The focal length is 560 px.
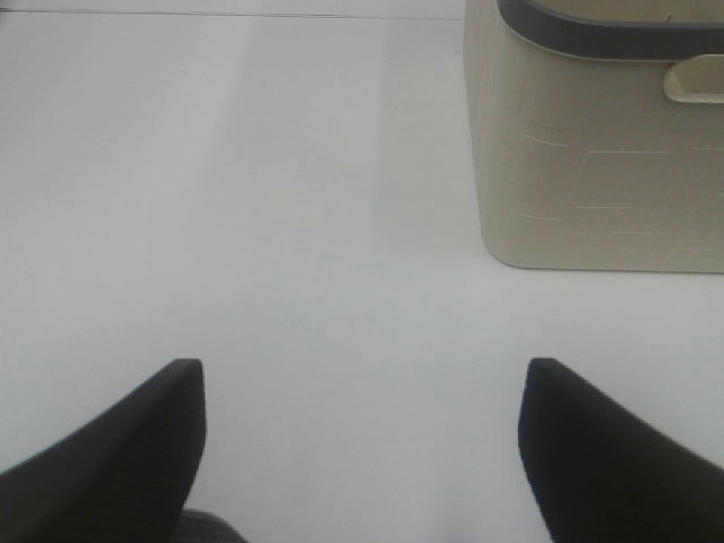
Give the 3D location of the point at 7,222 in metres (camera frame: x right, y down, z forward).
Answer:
(-0.301, -0.025, 0.485)

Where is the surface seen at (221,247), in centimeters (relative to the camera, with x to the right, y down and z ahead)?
(-11.6, -0.4, 46.6)

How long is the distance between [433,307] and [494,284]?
0.175 ft

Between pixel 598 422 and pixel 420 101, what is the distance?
0.530 m

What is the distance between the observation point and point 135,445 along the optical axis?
8.6 centimetres

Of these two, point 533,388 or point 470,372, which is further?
point 470,372

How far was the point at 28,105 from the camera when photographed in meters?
0.587

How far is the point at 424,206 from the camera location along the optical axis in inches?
19.43

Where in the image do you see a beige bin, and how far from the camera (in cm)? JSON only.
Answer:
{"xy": [600, 148], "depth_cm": 33.7}

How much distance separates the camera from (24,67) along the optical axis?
630 mm

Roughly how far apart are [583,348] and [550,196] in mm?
115

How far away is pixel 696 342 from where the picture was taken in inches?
16.01

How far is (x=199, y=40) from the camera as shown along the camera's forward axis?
0.664m

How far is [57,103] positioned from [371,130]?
0.326m

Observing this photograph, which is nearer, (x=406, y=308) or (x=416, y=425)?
(x=416, y=425)

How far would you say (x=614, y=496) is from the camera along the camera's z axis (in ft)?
0.272

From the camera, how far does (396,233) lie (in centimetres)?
47.5

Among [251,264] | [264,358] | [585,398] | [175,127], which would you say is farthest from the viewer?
[175,127]
